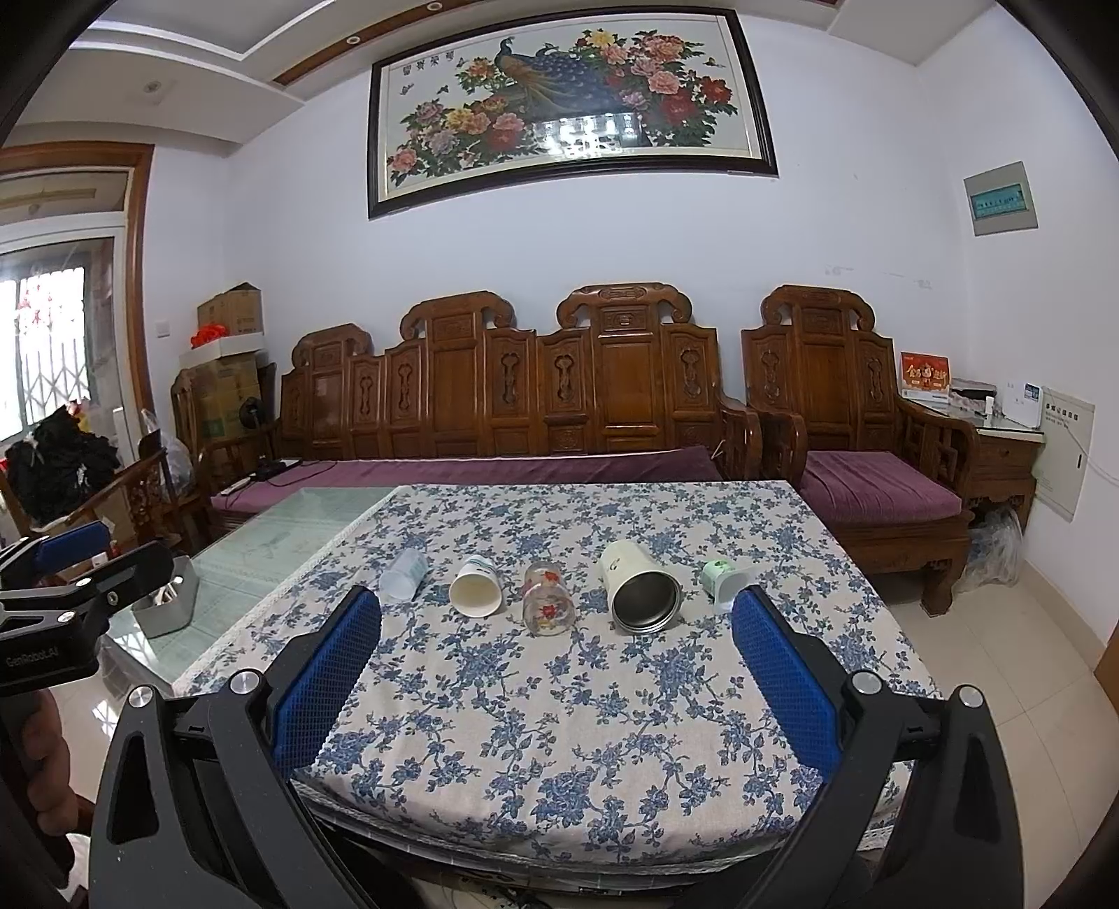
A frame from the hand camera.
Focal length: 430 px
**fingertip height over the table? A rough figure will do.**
about 29 cm

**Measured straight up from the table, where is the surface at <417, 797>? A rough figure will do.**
about 0 cm

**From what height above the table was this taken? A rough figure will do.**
about 37 cm

